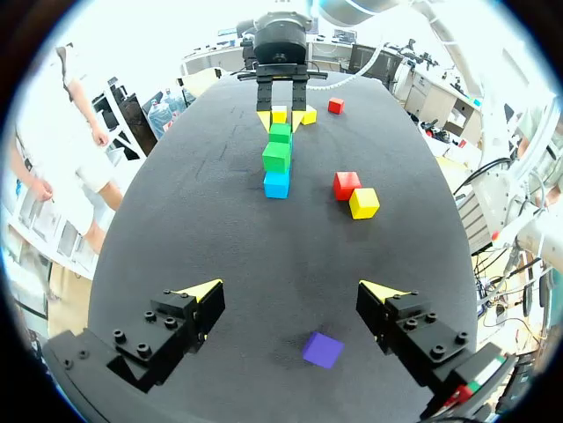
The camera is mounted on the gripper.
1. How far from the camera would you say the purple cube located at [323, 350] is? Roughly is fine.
14 cm, roughly.
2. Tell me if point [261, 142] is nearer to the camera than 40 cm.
Yes
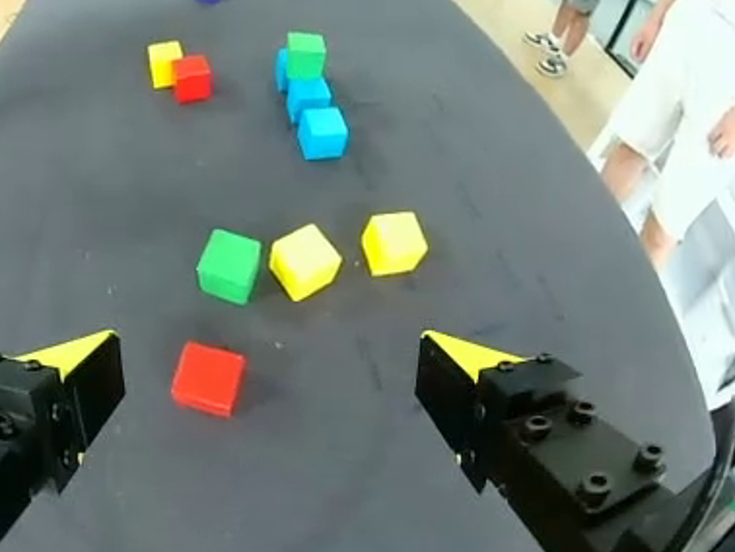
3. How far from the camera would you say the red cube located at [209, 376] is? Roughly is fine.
19 cm, roughly.
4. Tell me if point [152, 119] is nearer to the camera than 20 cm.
No
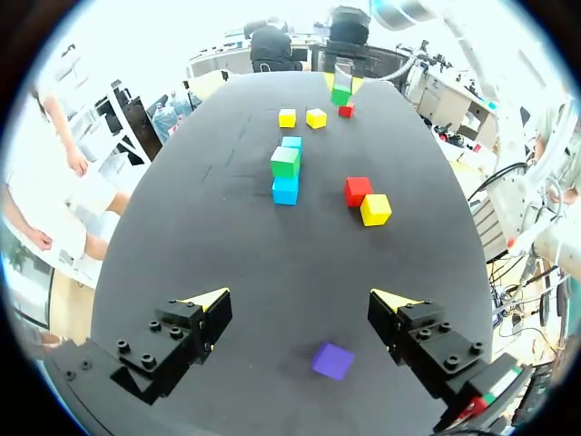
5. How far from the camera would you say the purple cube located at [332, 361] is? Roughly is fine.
14 cm, roughly.
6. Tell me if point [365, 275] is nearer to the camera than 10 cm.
No
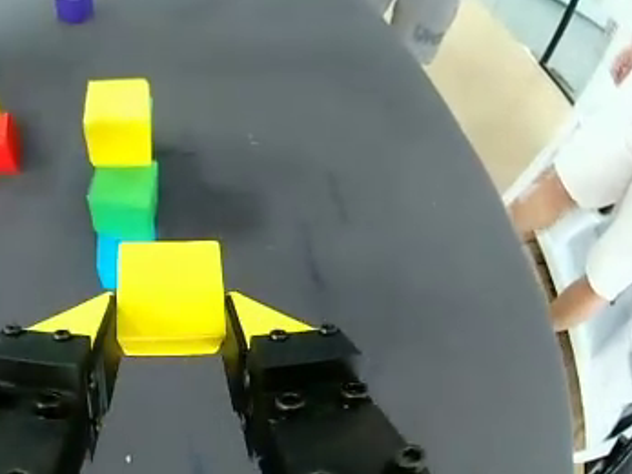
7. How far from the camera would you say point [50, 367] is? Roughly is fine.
6 cm, roughly.
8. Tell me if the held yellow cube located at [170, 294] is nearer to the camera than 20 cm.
Yes
